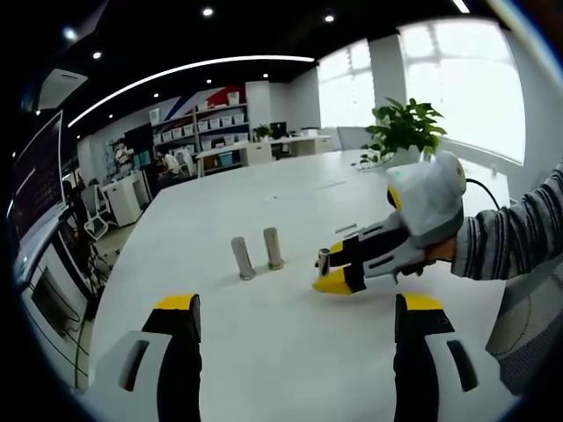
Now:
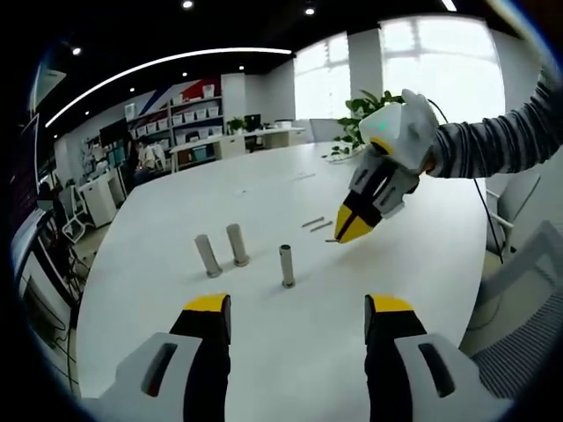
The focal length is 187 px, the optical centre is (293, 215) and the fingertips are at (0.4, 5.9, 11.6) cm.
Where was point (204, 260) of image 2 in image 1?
[238, 263]
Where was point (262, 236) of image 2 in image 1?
[297, 241]
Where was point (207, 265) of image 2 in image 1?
[241, 267]
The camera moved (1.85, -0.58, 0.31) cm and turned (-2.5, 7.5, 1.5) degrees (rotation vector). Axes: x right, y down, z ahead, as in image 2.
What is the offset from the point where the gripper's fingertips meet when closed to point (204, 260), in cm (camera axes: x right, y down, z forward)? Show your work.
In image 1: (238, 263)
Lens distortion: small
Corrected for the turn = (238, 263) rotated by (2.5, -7.5, -1.5) degrees = (212, 258)
Shift in x = 212 - 204 = 8 px, too small to triangulate
Depth by eye ~ 23.6 cm
Right of the camera ~ -12.5 cm
Down from the camera ~ 6.4 cm
Offset = (right, down, depth) - fingertips = (-12.5, 6.4, 23.6) - (0.4, 5.9, 11.6) = (-12.9, 0.5, 12.0) cm
Between the fingers? no
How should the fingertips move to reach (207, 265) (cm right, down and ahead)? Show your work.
In image 1: (241, 267)
Lens distortion: small
Corrected for the turn = (241, 267) rotated by (2.5, -7.5, -1.5) degrees = (216, 262)
Shift in x = 216 - 207 = 9 px, too small to triangulate
Depth by eye ~ 23.9 cm
Right of the camera ~ -12.2 cm
Down from the camera ~ 7.1 cm
Offset = (right, down, depth) - fingertips = (-12.2, 7.1, 23.9) - (0.4, 5.9, 11.6) = (-12.6, 1.2, 12.3) cm
Between the fingers? no
